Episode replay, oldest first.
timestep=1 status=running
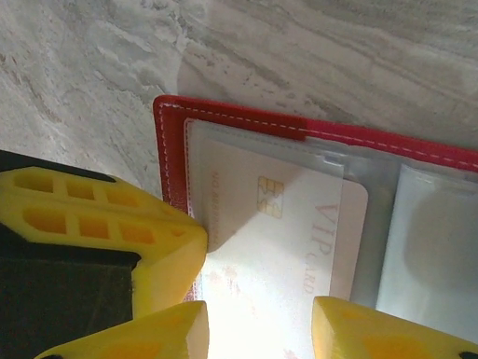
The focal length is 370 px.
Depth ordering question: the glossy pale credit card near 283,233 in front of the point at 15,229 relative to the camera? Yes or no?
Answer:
no
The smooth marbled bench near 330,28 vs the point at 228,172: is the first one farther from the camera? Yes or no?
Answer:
no
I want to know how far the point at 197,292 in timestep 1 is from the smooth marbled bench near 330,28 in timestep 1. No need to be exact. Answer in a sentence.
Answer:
The Euclidean distance from the point at 197,292 in timestep 1 to the smooth marbled bench near 330,28 in timestep 1 measures 4 inches.
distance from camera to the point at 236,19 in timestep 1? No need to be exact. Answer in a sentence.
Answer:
The point at 236,19 in timestep 1 sits 4 inches from the camera.
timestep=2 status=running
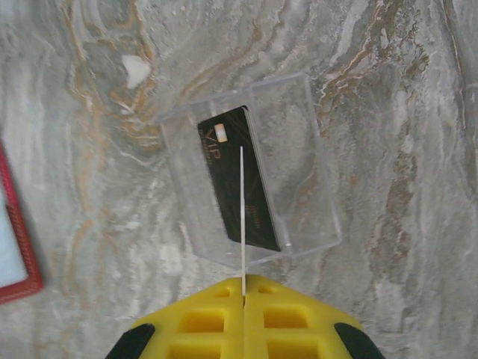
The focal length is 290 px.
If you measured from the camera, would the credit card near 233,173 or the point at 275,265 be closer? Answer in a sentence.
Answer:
Of the point at 275,265 and the credit card near 233,173, the one nearer the lens is the credit card near 233,173.
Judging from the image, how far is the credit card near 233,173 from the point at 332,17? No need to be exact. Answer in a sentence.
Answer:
The real-world distance between the credit card near 233,173 and the point at 332,17 is approximately 6 inches.
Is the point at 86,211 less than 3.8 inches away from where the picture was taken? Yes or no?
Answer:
no
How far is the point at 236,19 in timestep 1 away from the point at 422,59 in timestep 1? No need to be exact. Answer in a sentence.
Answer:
The real-world distance between the point at 236,19 in timestep 1 and the point at 422,59 in timestep 1 is approximately 2 inches.
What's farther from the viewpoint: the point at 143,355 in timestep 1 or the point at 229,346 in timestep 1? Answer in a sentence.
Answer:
Of the pair the point at 143,355 in timestep 1 and the point at 229,346 in timestep 1, the one farther out is the point at 229,346 in timestep 1.
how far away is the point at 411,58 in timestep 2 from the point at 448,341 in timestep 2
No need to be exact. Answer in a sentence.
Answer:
The point at 448,341 in timestep 2 and the point at 411,58 in timestep 2 sit about 11 inches from each other.
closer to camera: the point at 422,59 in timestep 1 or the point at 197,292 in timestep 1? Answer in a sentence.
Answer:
Of the point at 197,292 in timestep 1 and the point at 422,59 in timestep 1, the one nearer the lens is the point at 422,59 in timestep 1.
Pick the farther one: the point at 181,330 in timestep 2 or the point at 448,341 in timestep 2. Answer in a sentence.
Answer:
Ranking the point at 181,330 in timestep 2 and the point at 448,341 in timestep 2 by depth, the farther comes out as the point at 448,341 in timestep 2.
